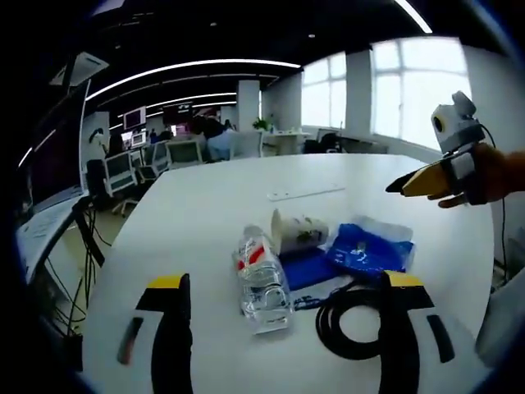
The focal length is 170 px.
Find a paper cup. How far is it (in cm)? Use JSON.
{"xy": [294, 234], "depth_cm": 24.9}
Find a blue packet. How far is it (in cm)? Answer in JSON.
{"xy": [359, 252], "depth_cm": 24.1}
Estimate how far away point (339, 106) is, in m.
3.089
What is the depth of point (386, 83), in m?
1.913
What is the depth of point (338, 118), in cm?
321.9
